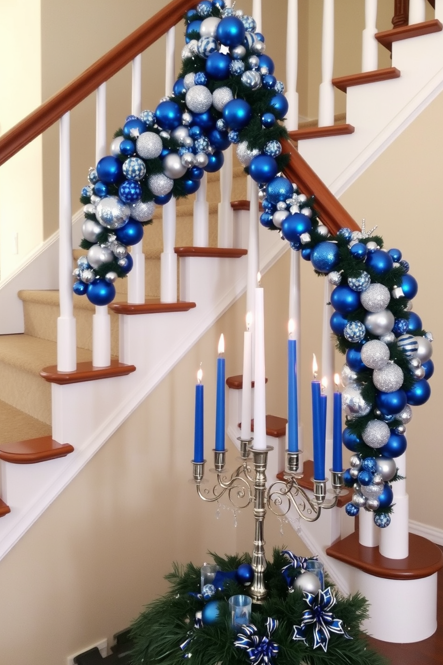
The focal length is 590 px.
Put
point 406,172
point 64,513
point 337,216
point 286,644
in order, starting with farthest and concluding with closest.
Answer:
point 406,172, point 64,513, point 337,216, point 286,644

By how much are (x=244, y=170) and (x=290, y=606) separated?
38.0 inches

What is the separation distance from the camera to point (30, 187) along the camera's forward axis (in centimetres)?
282

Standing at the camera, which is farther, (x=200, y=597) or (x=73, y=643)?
(x=73, y=643)

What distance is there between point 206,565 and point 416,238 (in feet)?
6.16

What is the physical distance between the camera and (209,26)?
54.8 inches

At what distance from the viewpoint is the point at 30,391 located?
1.95 meters

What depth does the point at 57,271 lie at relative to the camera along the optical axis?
282cm

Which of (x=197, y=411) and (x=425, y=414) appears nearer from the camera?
(x=197, y=411)

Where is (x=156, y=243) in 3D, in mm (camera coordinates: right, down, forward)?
(-282, -389, 2564)

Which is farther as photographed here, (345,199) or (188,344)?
(345,199)

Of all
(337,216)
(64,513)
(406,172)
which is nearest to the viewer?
(337,216)

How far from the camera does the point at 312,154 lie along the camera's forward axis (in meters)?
1.93

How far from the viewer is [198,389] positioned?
1217 mm

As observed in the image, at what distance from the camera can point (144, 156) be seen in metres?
1.38

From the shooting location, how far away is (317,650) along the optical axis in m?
1.09

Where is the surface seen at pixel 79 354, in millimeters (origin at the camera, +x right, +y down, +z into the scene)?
(-489, 76, 2029)

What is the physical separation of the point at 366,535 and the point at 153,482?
65cm

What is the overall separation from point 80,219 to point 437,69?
5.74ft

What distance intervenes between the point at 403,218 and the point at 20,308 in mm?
1792

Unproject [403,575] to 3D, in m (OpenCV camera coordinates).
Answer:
(0.48, 0.65, 1.57)

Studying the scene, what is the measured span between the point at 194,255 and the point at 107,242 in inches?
15.3

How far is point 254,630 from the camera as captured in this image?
1065 millimetres
